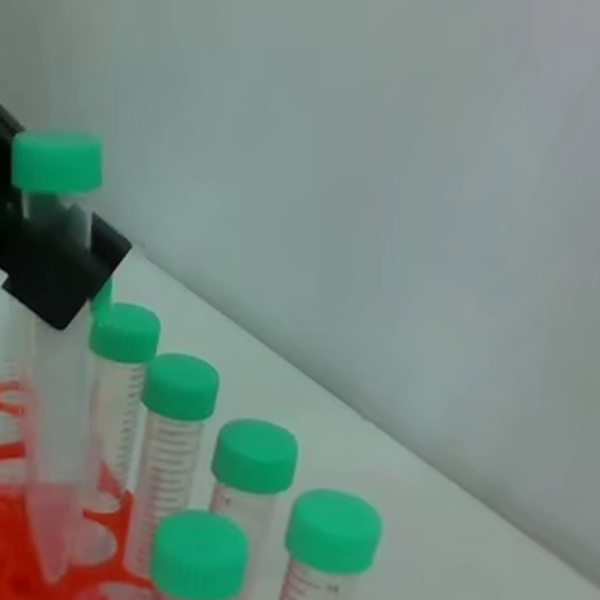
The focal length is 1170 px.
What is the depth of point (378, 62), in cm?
53.9
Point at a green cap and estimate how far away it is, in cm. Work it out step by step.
Location: (198, 544)
Opposite edges: (153, 549), (247, 565)
Apparent size = √((247 − 153)² + (565 − 549)²) = 95 px
True size ≈ 1.9 cm
Distance from the camera = focal length × true size / apparent size = 1170 × 1.9 / 95 = 23.4 cm
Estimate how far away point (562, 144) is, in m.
0.46
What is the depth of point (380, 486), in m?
0.52
